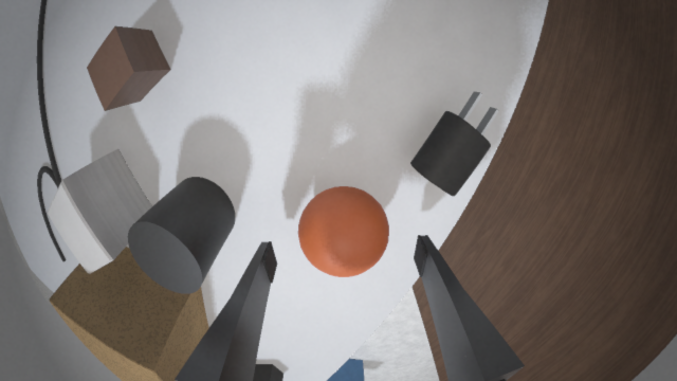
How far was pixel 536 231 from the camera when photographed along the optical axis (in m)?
0.370

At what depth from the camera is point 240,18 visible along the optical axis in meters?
0.088

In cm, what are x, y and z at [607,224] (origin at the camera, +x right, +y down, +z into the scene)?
(43.2, 5.5, 21.4)

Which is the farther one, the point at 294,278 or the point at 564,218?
the point at 564,218

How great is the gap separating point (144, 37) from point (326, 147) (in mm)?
115

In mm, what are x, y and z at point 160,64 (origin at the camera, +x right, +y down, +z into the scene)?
(-89, -63, 87)

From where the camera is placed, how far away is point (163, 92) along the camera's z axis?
10.1 centimetres

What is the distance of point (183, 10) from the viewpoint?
8.2 cm

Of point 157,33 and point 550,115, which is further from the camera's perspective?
point 550,115

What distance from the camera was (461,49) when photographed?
0.095 metres

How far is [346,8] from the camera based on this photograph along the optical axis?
88mm

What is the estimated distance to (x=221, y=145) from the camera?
0.115m

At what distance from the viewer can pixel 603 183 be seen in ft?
0.772

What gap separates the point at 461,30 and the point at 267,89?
100 millimetres

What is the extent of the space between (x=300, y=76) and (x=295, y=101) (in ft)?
0.039

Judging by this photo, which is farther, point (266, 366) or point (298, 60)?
point (266, 366)

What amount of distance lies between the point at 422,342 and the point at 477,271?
1.284 meters
